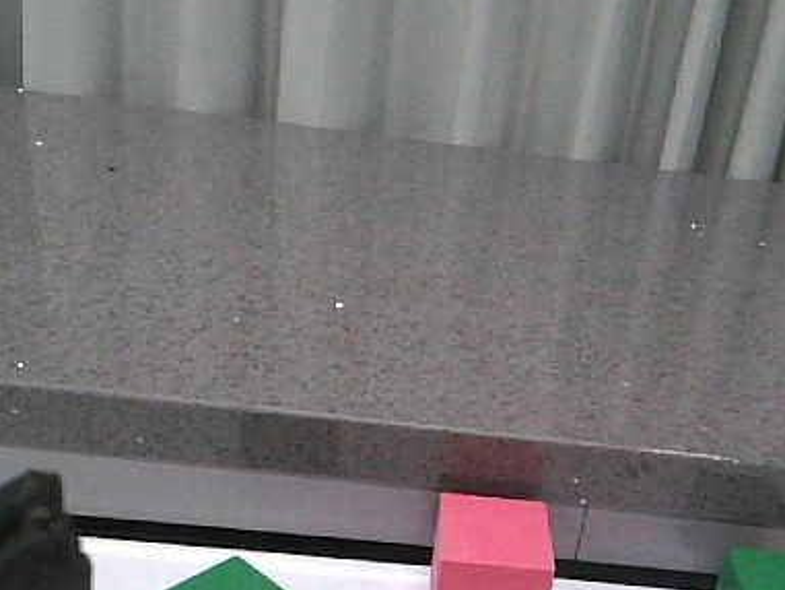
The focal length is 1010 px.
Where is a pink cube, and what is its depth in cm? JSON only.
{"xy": [493, 558], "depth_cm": 51.1}
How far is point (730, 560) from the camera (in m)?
0.558
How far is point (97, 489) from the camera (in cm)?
57.9
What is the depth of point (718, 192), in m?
1.069
